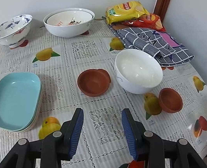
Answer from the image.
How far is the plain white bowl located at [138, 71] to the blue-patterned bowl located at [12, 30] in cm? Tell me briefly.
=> Around 52.9 cm.
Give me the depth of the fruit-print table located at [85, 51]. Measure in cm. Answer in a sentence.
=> The fruit-print table located at [85, 51] sits about 36.6 cm away.
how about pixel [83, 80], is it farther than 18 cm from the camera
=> yes
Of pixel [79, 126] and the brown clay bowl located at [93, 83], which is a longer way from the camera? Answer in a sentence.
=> The brown clay bowl located at [93, 83], it's more distant.
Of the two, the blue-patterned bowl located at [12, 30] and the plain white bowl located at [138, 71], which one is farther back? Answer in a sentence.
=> The blue-patterned bowl is deeper.
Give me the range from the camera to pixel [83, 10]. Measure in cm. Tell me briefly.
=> Looks like 43.7 cm.
